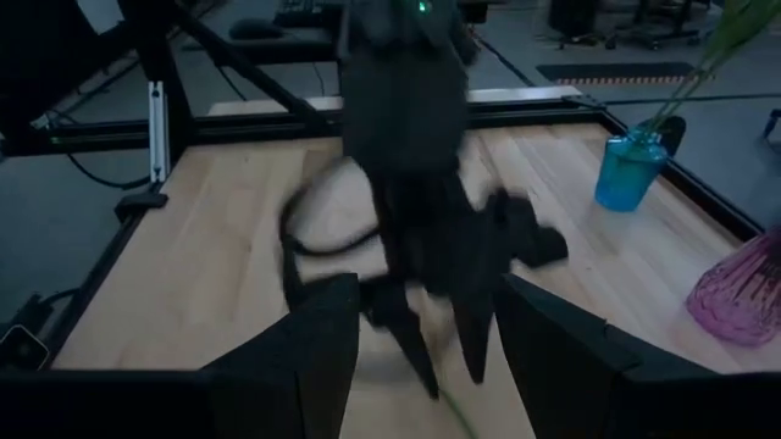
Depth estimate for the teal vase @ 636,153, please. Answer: About 46.2 cm from the camera.
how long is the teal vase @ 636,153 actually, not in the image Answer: It measures roughly 9.9 cm.
